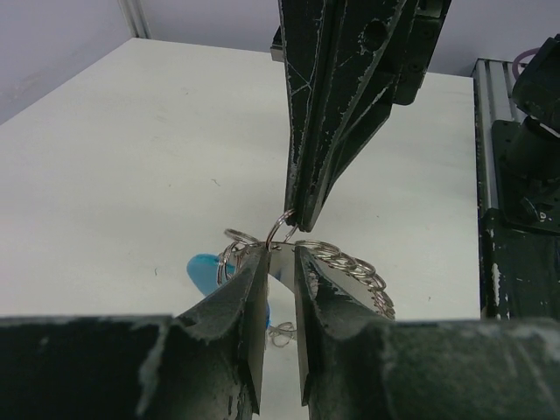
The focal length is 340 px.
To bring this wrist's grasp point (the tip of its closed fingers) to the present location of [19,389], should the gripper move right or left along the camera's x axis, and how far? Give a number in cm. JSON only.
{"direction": "left", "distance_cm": 2.1}

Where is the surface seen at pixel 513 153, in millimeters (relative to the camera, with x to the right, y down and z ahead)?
(270, -66, 400)

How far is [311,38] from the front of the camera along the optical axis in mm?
117

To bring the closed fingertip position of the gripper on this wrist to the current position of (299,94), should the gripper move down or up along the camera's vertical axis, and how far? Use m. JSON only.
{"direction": "up", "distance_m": 0.062}

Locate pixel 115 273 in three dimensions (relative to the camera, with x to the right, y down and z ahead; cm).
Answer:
(-17.2, 6.5, 34.4)

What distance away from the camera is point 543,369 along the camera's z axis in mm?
31

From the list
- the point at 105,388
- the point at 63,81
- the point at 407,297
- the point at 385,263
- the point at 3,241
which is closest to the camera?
the point at 105,388

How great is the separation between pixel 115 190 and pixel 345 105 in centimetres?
38.1

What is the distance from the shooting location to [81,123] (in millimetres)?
524

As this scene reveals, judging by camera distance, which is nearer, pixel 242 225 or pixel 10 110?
pixel 242 225

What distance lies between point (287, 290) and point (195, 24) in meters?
0.667

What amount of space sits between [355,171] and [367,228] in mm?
93

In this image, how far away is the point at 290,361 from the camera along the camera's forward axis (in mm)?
282

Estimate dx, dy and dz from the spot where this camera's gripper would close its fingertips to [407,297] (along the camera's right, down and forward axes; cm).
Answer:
(11.6, 6.3, 16.8)

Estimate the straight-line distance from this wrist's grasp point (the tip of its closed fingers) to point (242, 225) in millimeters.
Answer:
235

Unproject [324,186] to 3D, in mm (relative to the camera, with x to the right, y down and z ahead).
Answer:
(16, -10, 145)

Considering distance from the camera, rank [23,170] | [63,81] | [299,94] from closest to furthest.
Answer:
[299,94]
[23,170]
[63,81]

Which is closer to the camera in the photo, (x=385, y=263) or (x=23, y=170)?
(x=385, y=263)

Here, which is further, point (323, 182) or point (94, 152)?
point (94, 152)

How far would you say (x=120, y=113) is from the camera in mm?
541

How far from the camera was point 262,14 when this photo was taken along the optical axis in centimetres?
68.2

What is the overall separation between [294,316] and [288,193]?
0.630ft

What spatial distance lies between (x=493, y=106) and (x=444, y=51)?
0.175 metres

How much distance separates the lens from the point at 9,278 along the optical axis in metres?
0.343

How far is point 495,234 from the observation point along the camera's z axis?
14.11 inches

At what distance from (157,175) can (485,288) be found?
1.289ft

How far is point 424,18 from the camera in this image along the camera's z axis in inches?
5.19
